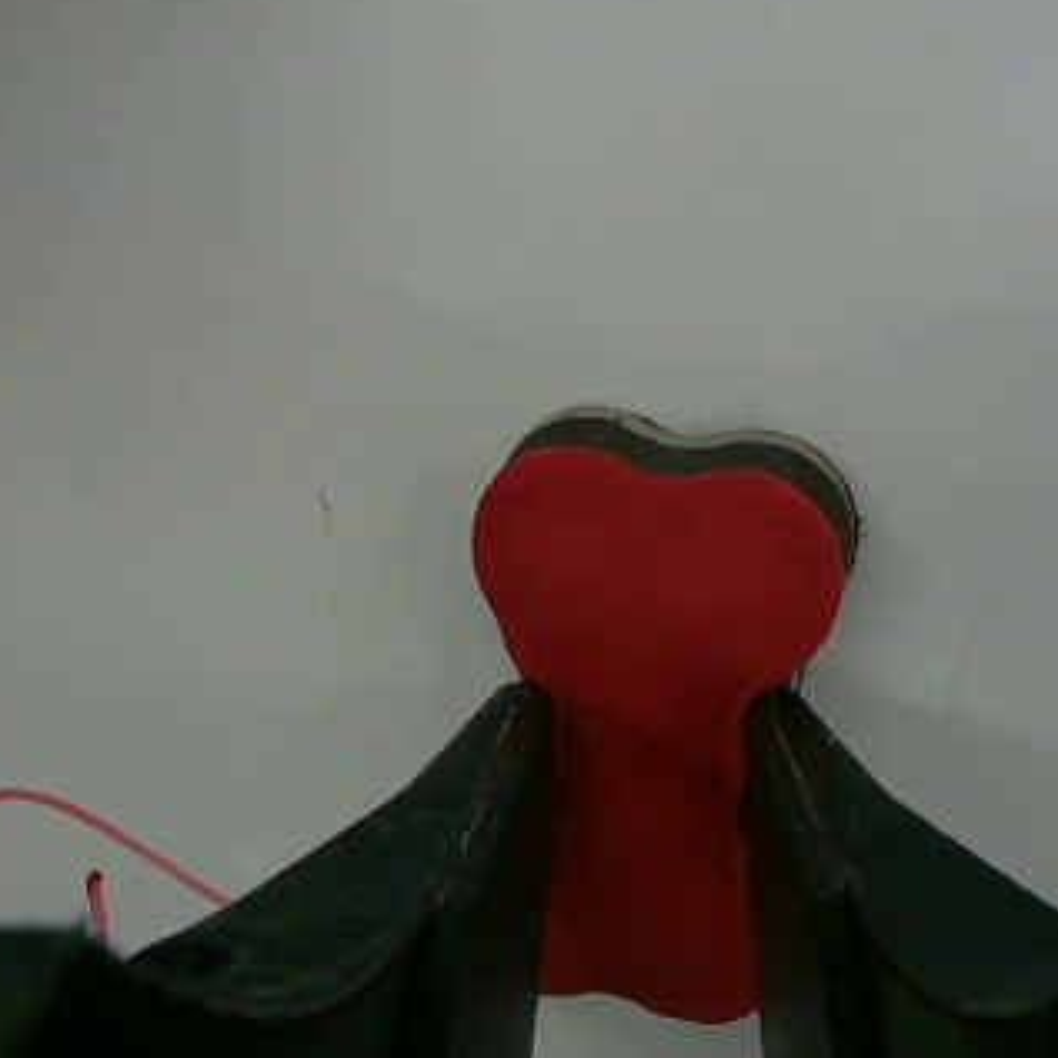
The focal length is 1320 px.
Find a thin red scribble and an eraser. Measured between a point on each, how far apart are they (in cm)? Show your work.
Thin red scribble: at (15, 796), depth ≈ 17.4 cm
Eraser: at (659, 599), depth ≈ 13.4 cm
Gap in the image plane ≈ 9.0 cm
Depth gap = 17.4 - 13.4 = 4.0 cm
Total distance = √(gap in the image plane² + depth gap²) = √(9.0² + 4.0²) = 9.8 cm
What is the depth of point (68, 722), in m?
0.17
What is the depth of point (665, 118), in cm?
13.5
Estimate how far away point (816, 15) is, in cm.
13.0
